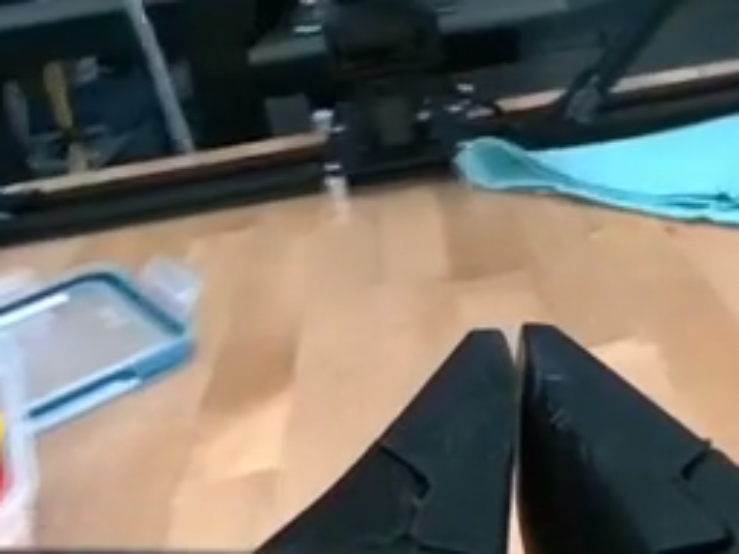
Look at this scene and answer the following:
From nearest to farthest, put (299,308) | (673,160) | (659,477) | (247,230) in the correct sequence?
(659,477) → (299,308) → (673,160) → (247,230)

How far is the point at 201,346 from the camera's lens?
560 mm

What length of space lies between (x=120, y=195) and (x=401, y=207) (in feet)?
0.86

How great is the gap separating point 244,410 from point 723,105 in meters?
0.47

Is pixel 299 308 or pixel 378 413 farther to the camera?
pixel 299 308

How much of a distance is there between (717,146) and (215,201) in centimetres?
39.6

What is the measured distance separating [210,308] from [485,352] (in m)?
0.52

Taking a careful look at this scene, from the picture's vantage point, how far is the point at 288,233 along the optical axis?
2.291 ft

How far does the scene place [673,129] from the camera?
733mm

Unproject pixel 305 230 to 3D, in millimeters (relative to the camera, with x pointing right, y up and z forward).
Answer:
(-46, 35, 698)

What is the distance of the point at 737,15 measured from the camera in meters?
0.80

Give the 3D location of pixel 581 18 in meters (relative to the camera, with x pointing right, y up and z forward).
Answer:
(0.233, 0.284, 1.003)

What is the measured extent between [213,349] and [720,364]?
0.920 ft

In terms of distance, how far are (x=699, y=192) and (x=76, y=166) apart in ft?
7.23

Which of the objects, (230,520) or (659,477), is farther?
(230,520)

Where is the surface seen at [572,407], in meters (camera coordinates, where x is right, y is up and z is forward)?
(0.018, -0.011, 0.082)

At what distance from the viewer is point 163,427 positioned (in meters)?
0.49

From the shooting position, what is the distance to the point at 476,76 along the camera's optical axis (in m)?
1.02

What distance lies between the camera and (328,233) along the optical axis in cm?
68.4

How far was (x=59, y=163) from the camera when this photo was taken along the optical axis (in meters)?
2.52

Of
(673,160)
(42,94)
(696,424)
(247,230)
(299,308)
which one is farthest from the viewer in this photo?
(42,94)

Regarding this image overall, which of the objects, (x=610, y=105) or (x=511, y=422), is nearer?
(x=511, y=422)

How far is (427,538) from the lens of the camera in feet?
0.20
